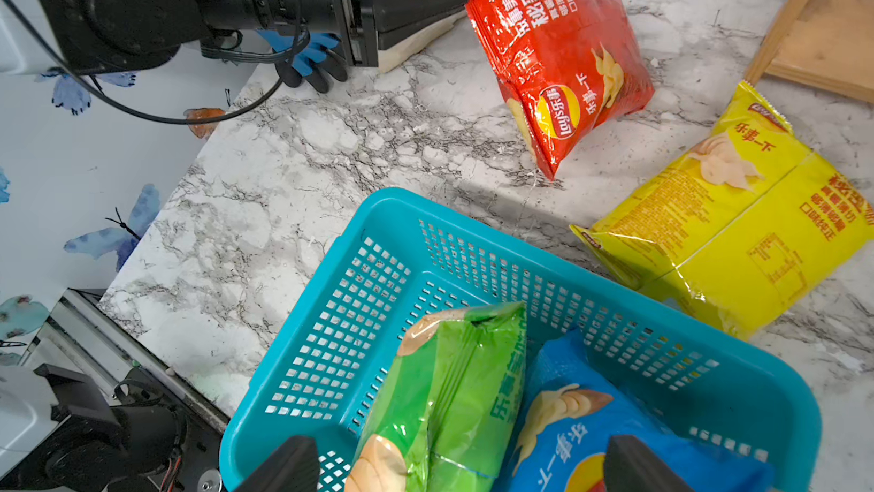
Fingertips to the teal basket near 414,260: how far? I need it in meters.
About 0.302 meters from the teal basket near 414,260.
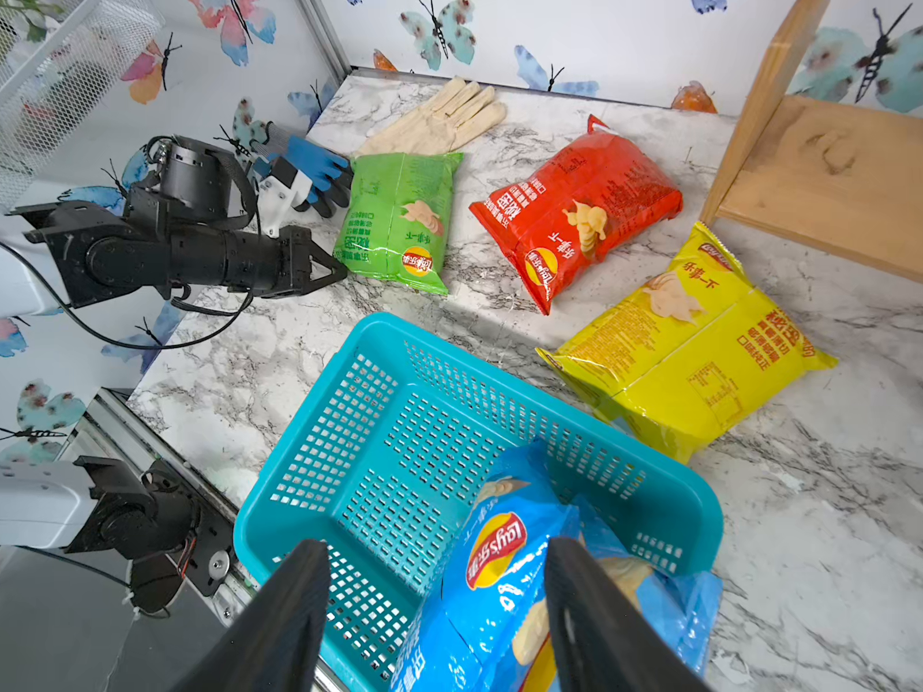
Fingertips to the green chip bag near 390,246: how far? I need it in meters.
About 0.429 meters from the green chip bag near 390,246.
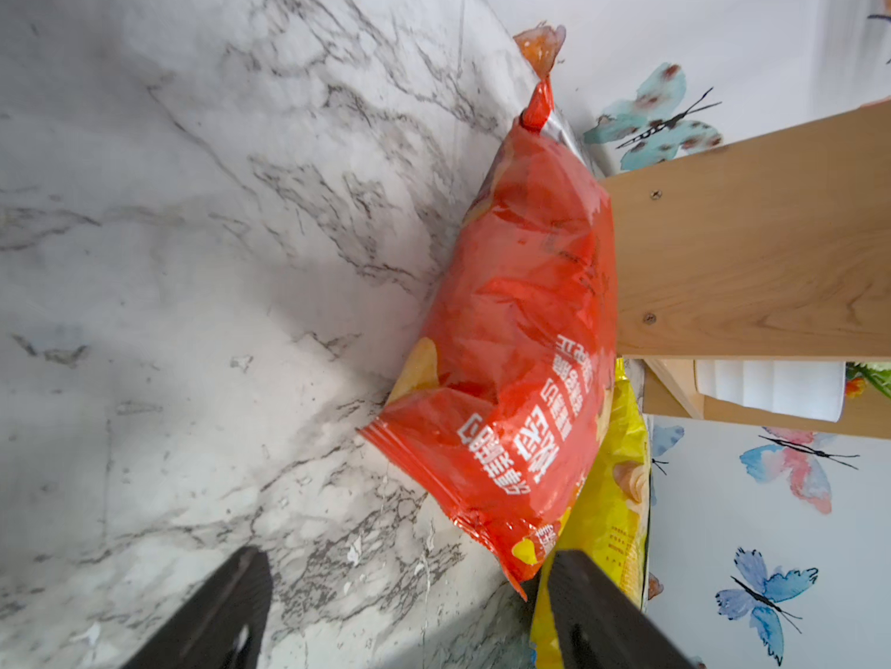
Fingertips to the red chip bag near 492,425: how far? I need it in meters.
About 0.051 meters from the red chip bag near 492,425.
